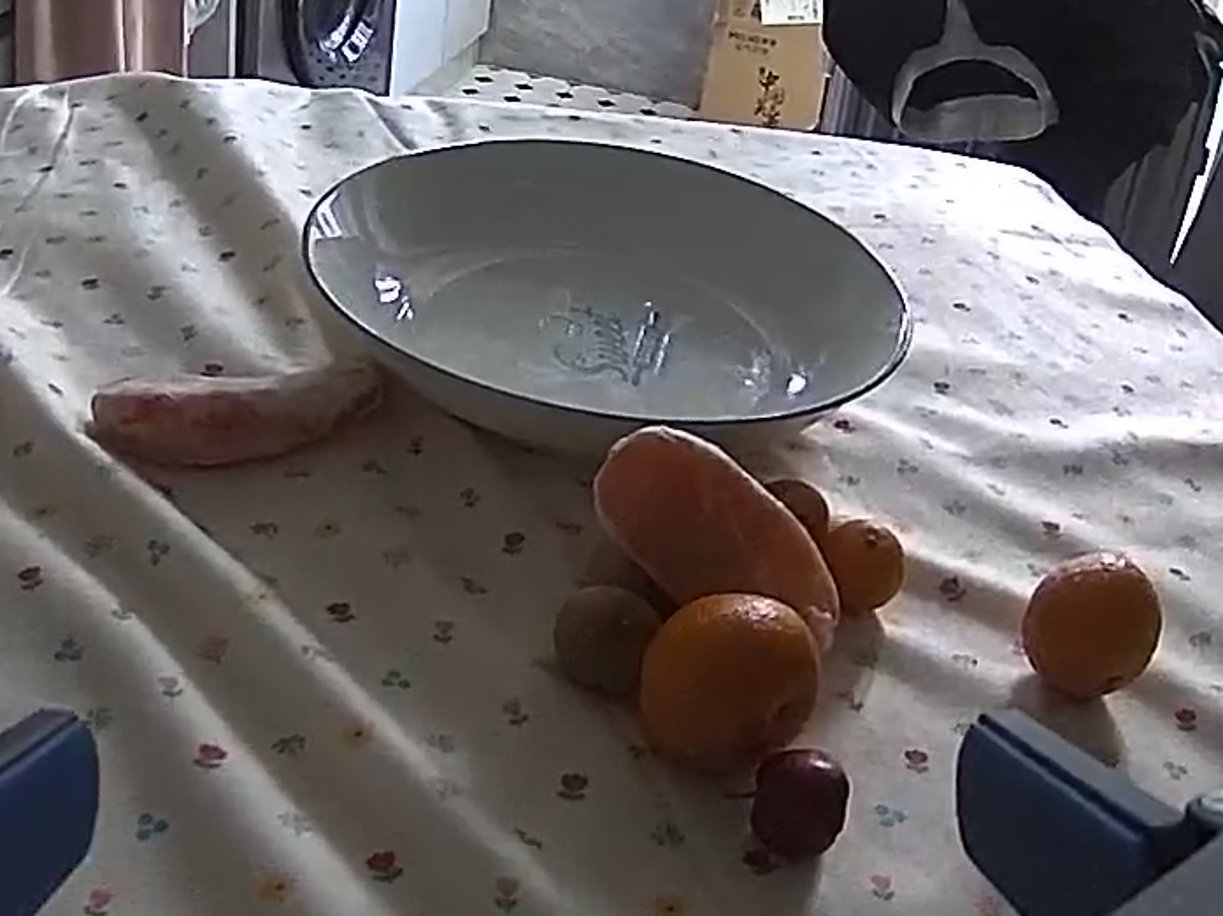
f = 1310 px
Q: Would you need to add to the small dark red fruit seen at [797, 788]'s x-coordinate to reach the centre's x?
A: no
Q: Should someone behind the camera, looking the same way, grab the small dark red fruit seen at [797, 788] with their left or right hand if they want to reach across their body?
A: left
